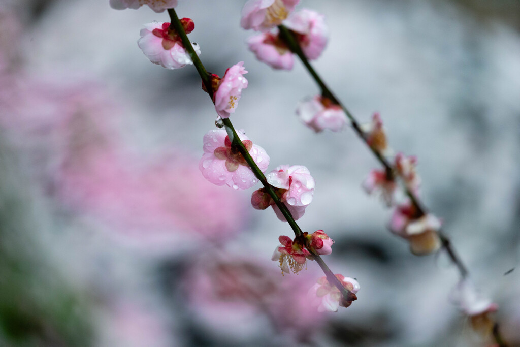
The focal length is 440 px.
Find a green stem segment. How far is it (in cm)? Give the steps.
Position in the image: (249, 158)
Edges: (168, 10), (347, 300)
Span in the image = √((347 − 168)² + (300 − 10)²) = 341 px
Actual span ≈ 12.5 cm
Distance = focal length × actual span / span in the image = 440 × 12.5 / 341 = 16.1 cm
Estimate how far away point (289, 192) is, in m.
0.167
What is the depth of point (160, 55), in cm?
15.9
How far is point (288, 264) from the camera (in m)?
0.173
